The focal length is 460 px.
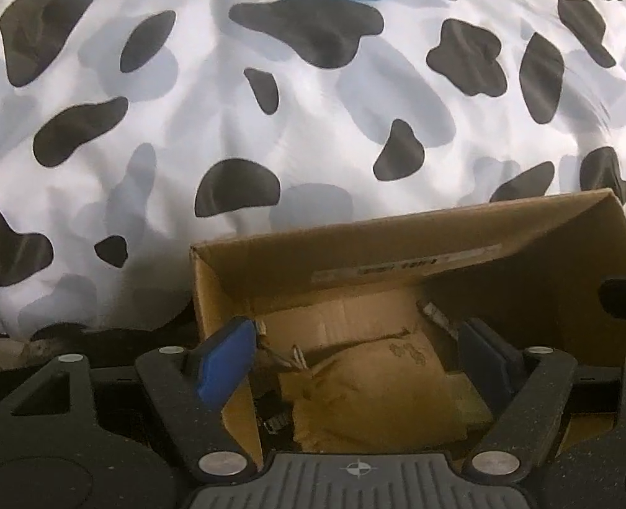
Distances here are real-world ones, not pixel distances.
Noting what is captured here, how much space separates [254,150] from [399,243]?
0.10 meters

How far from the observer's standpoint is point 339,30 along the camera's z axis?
11.31 inches

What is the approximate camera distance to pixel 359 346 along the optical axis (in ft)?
1.10

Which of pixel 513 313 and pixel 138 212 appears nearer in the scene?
pixel 138 212

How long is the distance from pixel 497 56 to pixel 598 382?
291mm

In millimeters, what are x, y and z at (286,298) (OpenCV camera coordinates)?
(-19, 31, 327)

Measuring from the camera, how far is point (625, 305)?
0.15m

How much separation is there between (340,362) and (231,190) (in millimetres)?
147

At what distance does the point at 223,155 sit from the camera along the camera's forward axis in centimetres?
25.2

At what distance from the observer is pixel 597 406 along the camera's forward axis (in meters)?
0.08

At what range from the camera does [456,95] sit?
289 mm

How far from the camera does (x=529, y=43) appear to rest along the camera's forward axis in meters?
0.31

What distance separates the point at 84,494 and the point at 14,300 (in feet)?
0.87

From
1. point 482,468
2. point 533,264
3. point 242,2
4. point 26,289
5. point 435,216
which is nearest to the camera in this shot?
point 482,468

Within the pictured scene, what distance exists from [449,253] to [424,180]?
0.162 ft

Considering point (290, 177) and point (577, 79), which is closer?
point (290, 177)

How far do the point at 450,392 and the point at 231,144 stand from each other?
0.24 m

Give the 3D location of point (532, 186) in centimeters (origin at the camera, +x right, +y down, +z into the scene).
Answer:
(16.0, -4.8, 30.7)

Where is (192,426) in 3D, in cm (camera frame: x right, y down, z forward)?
(-2.1, 2.9, 7.3)

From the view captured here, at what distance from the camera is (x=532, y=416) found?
7.1 cm

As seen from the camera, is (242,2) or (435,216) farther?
(242,2)

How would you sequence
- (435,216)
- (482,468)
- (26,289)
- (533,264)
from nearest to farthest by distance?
(482,468), (435,216), (26,289), (533,264)

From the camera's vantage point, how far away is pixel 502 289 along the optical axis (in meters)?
0.38
